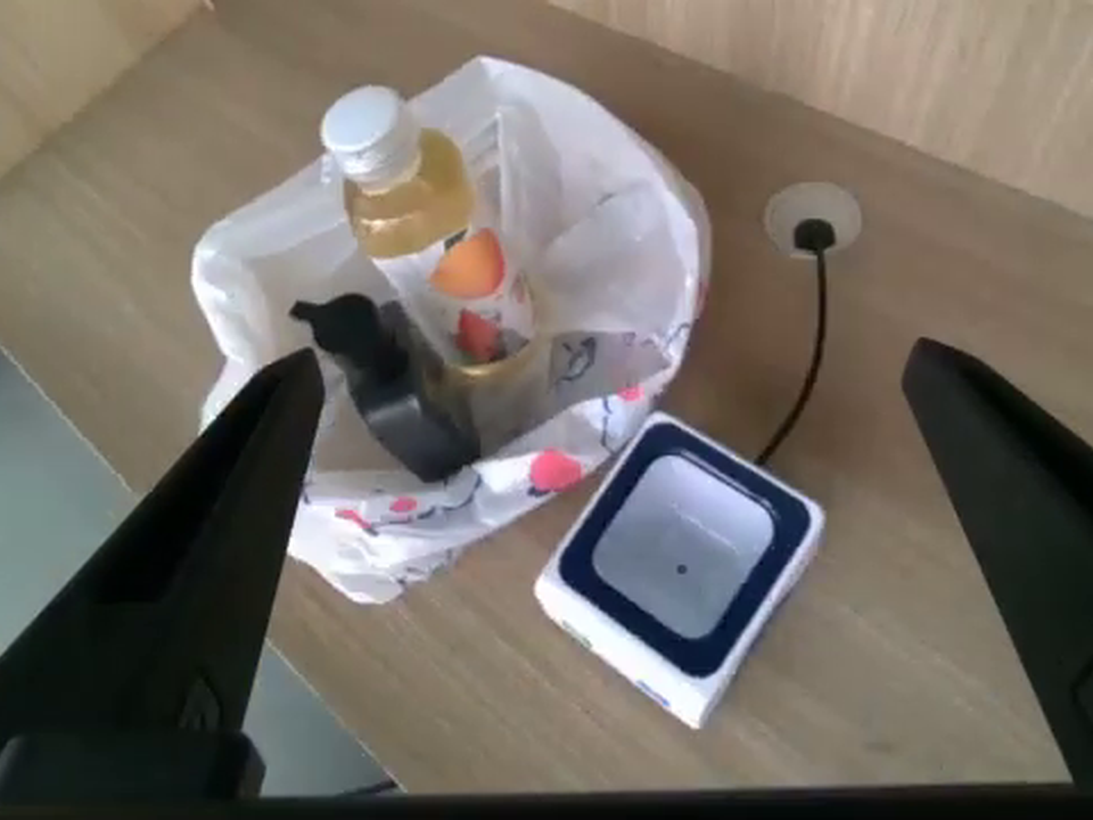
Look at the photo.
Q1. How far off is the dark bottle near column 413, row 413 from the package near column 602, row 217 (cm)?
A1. 18.3 centimetres

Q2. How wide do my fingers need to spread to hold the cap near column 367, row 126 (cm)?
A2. 3.8 centimetres

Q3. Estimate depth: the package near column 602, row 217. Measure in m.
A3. 0.452 metres

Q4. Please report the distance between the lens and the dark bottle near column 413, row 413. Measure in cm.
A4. 34.8 centimetres

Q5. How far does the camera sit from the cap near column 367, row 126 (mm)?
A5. 313 millimetres

